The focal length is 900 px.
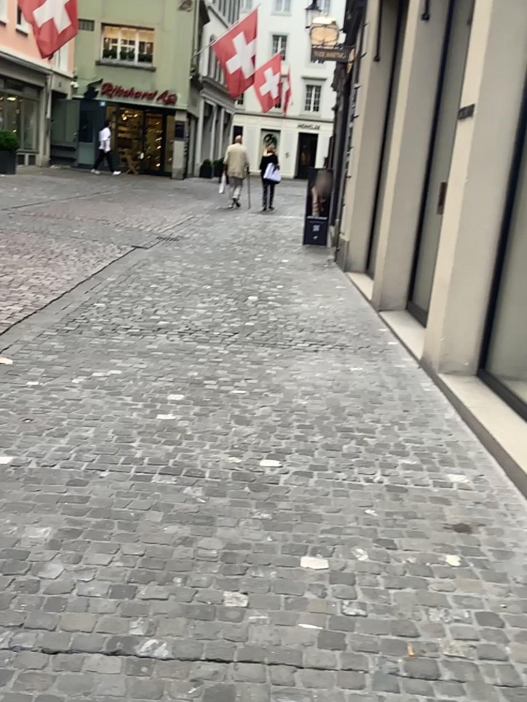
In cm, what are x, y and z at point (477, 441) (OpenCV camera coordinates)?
(112, 47, 464)

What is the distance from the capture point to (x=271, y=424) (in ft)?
15.4

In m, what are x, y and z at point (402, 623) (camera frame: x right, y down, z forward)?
(0.43, 0.85, 2.75)

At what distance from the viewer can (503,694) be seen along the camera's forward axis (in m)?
2.39

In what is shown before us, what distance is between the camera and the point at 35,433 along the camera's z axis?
4.30m

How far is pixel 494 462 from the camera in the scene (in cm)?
433

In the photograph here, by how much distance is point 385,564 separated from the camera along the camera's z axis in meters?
3.17

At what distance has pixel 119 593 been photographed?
280 cm

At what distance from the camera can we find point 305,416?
4.89 m

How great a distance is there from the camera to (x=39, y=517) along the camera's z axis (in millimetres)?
3329

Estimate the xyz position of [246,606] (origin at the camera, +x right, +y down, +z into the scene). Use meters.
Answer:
(-0.06, 0.81, 2.79)

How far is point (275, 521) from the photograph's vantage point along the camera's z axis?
3.48 meters
